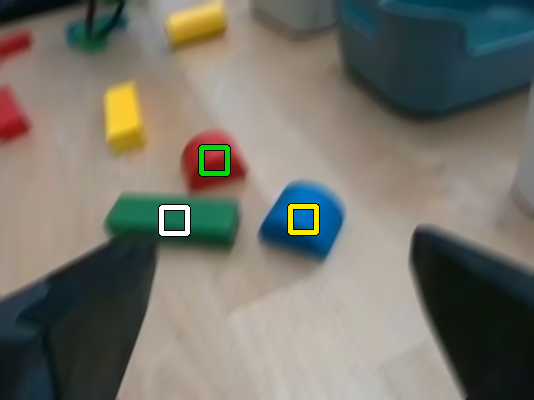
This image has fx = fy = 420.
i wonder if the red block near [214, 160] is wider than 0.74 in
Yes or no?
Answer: yes
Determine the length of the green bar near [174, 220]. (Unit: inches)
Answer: 3.0
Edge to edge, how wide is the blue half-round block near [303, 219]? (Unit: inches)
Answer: 1.4
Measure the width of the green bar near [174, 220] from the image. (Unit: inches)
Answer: 1.0
